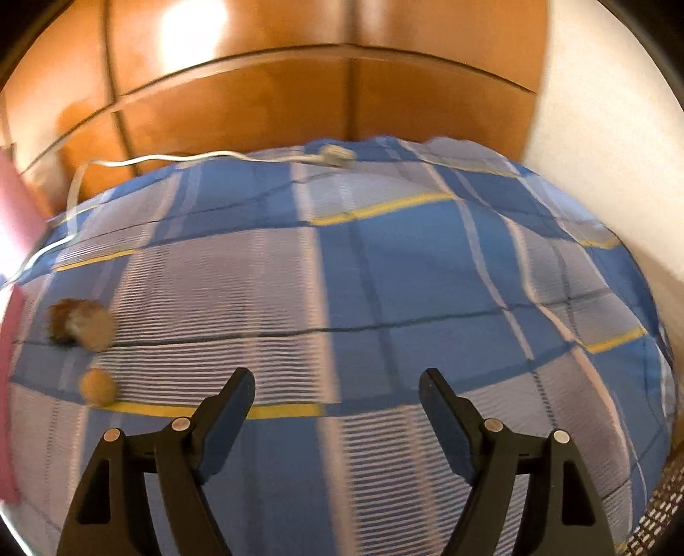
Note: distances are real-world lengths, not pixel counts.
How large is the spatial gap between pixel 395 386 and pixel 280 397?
61mm

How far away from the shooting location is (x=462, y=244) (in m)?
0.193

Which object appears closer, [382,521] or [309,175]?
[382,521]

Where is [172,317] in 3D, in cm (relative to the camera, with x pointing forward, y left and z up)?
(15.9, 11.5, -1.3)

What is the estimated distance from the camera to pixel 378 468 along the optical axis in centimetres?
10.4

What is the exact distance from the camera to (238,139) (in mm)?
345

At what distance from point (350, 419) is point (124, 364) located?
0.154 meters

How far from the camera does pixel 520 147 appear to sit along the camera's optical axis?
1.287 ft

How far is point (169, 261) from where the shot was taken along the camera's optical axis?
0.197 metres

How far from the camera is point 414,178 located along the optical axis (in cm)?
28.6

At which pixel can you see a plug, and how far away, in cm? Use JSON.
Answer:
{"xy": [336, 155], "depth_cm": 27.5}

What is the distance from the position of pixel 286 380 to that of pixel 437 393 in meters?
0.080

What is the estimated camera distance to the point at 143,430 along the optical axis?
0.108m

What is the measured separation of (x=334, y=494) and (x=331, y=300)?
115mm

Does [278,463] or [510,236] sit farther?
[510,236]

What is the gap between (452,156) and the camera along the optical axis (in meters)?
0.349

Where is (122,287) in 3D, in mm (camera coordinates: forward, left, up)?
(178, 191, 10)

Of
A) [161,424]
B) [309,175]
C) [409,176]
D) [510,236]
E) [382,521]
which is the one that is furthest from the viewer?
[409,176]

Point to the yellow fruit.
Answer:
(97,386)
